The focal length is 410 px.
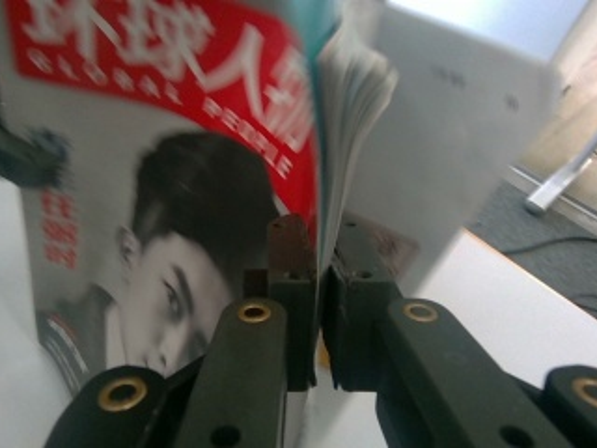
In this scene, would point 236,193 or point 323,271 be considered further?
point 236,193

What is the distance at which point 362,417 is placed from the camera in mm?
294

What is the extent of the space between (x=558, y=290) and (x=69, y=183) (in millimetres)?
1498

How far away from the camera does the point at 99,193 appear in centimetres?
16.4

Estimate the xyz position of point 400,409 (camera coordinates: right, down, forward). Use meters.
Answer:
(0.015, 0.028, 0.062)

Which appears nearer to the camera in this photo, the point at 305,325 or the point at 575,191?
the point at 305,325

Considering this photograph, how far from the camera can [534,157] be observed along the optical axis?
180.3cm

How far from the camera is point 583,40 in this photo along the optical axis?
5.540 feet

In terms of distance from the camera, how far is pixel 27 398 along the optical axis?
26.3 centimetres

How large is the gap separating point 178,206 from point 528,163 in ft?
6.326

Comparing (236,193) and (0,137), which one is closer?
(236,193)

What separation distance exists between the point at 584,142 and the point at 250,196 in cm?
230.7

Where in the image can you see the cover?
[161, 187]

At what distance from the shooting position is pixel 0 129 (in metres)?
0.170

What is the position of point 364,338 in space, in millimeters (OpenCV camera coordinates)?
(12, 22, 77)

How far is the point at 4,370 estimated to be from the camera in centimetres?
27.3

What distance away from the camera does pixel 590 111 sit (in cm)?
218.7
